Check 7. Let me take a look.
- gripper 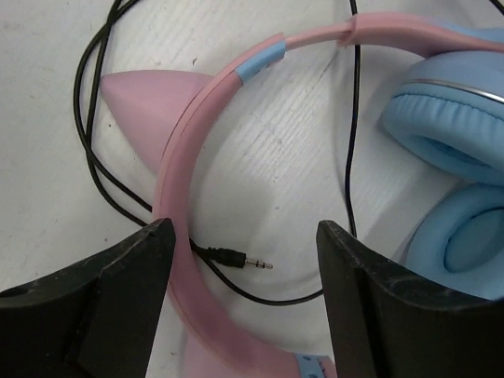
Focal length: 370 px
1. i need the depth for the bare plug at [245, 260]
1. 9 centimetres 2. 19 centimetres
2
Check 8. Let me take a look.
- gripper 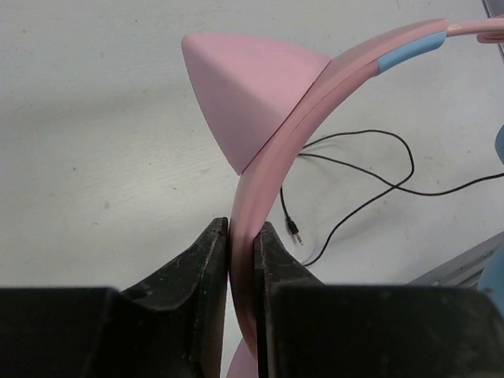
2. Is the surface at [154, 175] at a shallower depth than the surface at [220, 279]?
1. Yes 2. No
2
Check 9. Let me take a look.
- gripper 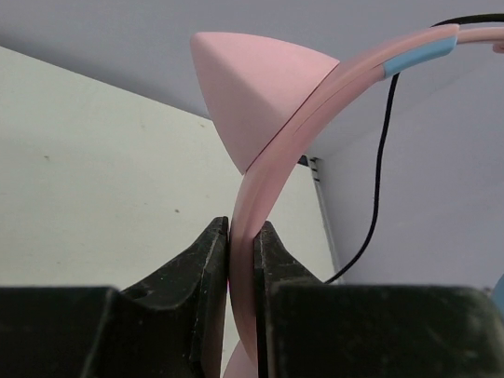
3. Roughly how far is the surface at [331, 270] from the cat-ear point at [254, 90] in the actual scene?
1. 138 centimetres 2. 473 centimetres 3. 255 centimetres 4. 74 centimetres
4
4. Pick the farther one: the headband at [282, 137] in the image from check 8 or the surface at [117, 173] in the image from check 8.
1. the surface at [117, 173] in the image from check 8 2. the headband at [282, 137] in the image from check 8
1
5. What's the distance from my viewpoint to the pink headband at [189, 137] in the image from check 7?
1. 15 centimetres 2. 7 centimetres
1
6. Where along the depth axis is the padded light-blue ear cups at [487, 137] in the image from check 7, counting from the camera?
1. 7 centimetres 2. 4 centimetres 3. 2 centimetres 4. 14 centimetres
4
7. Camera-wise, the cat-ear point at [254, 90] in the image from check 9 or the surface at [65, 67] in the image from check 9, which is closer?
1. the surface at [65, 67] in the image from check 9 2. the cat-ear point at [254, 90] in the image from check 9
2
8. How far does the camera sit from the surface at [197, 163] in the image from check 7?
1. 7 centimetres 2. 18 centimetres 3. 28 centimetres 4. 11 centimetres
2
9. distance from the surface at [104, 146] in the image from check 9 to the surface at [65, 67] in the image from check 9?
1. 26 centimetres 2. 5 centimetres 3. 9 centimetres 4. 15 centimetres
4
